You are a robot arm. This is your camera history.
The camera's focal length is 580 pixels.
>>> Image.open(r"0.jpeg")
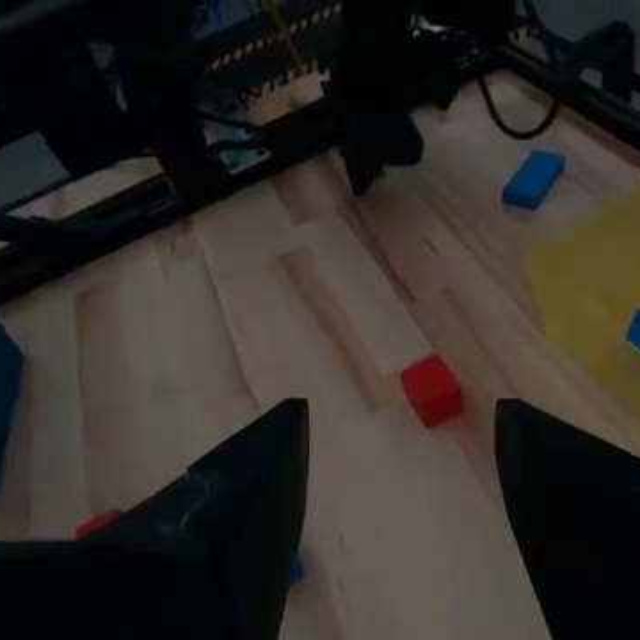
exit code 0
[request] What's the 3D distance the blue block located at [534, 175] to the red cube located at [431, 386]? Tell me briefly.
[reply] Roughly 23.5 centimeters.
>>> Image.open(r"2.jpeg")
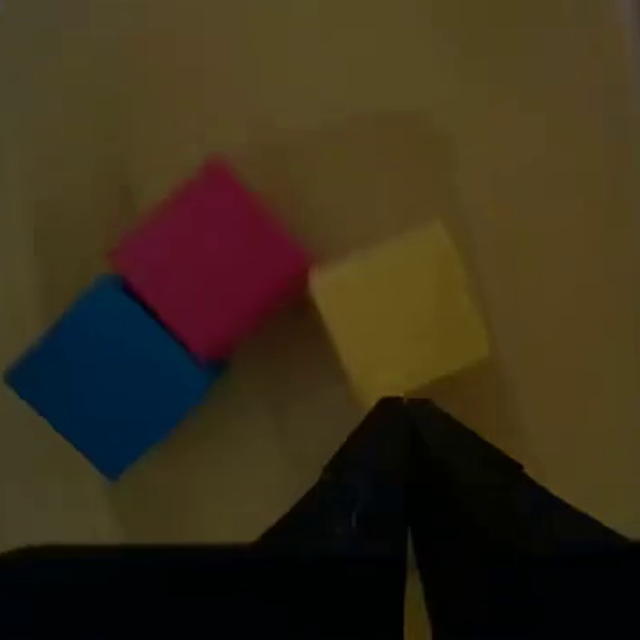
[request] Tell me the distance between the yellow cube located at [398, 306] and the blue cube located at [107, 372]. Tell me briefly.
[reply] 6.0 centimeters or so.
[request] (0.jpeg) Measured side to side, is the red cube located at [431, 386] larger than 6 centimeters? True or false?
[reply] False
